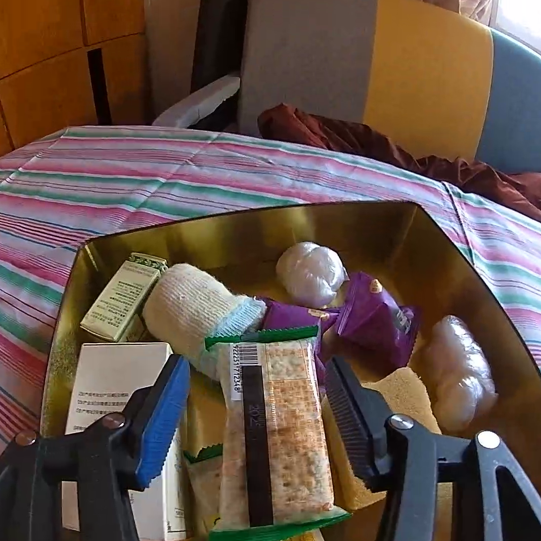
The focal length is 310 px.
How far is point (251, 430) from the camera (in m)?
0.121
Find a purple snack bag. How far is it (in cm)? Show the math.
Pixel: (369, 323)
Edges: (362, 347), (393, 297)
Span in the image = sqrt((393 - 362)^2 + (347 - 297)^2) = 59 px
Physical span: about 3.7 cm
Distance from the camera = focal length * physical span / span in the image = 310 * 3.7 / 59 = 19.4 cm
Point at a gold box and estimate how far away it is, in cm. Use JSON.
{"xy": [480, 311], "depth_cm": 17.5}
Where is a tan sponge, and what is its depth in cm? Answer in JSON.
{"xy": [402, 392], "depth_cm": 13.9}
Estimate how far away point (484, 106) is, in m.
0.618
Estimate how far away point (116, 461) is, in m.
0.062
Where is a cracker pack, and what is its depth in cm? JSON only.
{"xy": [276, 425], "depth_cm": 12.3}
